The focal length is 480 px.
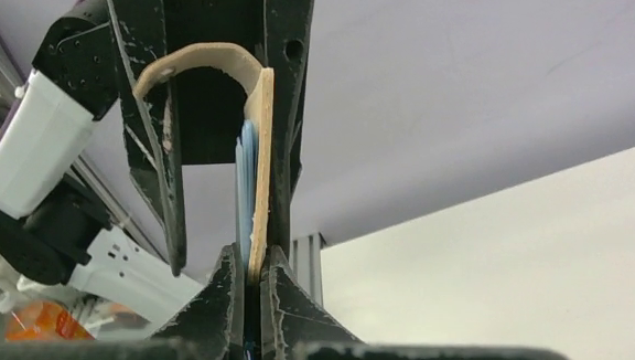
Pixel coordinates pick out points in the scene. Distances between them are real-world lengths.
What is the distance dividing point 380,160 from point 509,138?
191 mm

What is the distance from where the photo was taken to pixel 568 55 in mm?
685

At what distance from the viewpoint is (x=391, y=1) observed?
63.5cm

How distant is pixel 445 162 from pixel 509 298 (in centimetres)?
24.4

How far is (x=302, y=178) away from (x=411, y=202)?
188 mm

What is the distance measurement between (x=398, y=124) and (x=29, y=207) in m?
0.516

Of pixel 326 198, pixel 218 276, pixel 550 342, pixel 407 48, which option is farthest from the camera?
pixel 326 198

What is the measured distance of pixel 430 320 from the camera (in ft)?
2.037

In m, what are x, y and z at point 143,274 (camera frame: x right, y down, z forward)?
(-0.179, 0.097, 0.472)

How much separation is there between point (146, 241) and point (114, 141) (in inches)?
7.80

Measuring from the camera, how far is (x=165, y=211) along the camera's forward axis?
16.2 cm

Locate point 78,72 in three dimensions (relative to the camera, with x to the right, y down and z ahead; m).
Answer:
(-0.154, -0.070, 0.293)

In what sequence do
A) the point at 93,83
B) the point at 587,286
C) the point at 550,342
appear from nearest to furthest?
the point at 93,83 < the point at 550,342 < the point at 587,286

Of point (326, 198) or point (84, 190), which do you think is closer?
point (84, 190)

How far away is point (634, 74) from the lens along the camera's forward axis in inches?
27.66

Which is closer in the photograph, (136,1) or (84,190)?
(136,1)

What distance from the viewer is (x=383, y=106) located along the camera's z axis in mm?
718

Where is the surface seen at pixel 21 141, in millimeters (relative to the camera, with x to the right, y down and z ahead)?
(-236, -31, 355)

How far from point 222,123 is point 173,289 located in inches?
12.82

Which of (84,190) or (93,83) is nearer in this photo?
(93,83)

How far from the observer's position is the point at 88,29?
27.7cm

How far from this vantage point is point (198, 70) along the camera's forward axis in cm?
19.8

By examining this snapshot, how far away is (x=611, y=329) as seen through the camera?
53.0 centimetres
